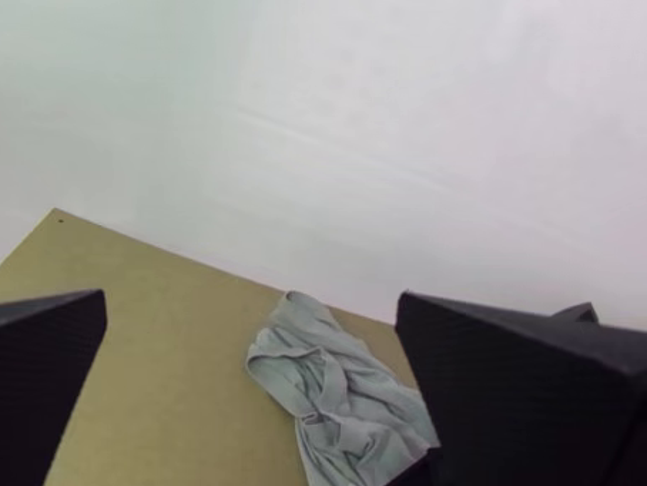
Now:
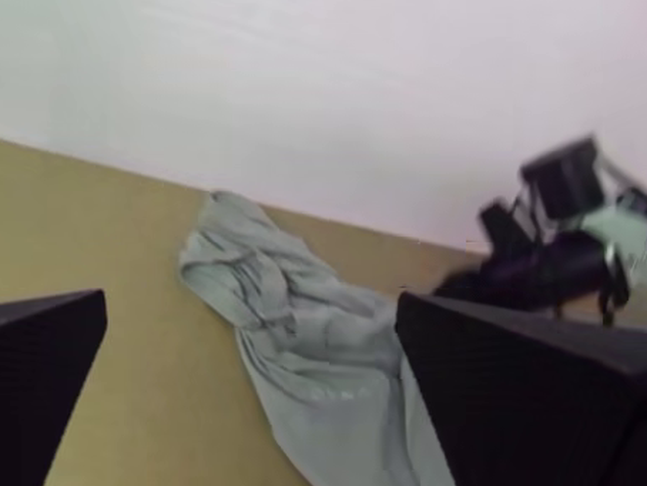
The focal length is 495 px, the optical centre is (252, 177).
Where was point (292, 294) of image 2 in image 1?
[351, 391]
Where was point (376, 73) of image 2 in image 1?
[445, 189]
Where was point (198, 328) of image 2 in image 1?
[259, 416]
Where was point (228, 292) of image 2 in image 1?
[291, 386]
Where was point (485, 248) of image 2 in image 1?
hidden
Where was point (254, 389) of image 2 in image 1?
[305, 476]
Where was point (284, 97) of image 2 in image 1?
[358, 208]
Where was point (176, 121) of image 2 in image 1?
[255, 223]
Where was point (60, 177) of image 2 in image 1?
[141, 264]
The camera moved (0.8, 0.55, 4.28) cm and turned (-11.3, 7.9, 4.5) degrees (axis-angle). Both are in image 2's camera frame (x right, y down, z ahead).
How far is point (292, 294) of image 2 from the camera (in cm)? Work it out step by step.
Match in image 1: (351, 391)
Lens distortion: too large to triangulate
Estimated depth ~ 54.0 cm
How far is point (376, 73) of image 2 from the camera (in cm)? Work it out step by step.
Match in image 1: (445, 189)
Lens distortion: too large to triangulate
Estimated depth ~ 61.5 cm
